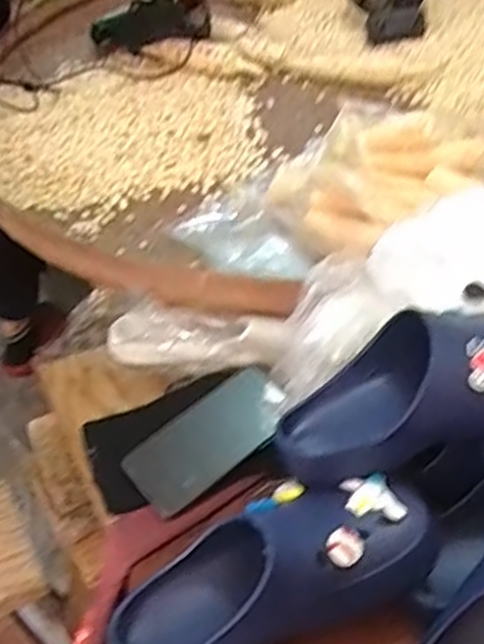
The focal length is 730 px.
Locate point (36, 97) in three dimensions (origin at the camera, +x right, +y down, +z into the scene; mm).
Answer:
(-351, -384, 1233)

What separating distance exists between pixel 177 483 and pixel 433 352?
274mm

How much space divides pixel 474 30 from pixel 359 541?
1.139 metres

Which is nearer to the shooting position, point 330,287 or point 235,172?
point 330,287

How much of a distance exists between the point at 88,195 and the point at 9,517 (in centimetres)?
46.1

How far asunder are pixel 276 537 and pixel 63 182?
700mm

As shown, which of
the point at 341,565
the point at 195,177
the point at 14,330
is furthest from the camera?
the point at 14,330

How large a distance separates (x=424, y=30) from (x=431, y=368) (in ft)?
3.277

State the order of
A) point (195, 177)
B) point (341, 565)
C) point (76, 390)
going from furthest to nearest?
1. point (195, 177)
2. point (76, 390)
3. point (341, 565)

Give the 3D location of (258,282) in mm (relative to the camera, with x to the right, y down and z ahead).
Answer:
(18, -42, 785)

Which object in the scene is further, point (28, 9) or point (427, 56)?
point (28, 9)

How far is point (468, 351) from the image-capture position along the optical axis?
583mm

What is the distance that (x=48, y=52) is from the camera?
1.454m

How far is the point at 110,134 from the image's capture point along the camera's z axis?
1.145 m

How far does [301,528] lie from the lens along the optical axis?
56.3 cm

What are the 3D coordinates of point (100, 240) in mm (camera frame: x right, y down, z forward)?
(-193, -111, 985)

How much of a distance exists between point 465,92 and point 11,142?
2.440 feet

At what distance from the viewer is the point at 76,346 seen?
874 mm

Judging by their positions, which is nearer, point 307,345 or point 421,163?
point 307,345

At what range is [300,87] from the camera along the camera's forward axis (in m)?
1.265

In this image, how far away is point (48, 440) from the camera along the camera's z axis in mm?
814

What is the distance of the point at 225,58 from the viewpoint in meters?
1.310

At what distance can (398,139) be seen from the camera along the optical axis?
844 mm
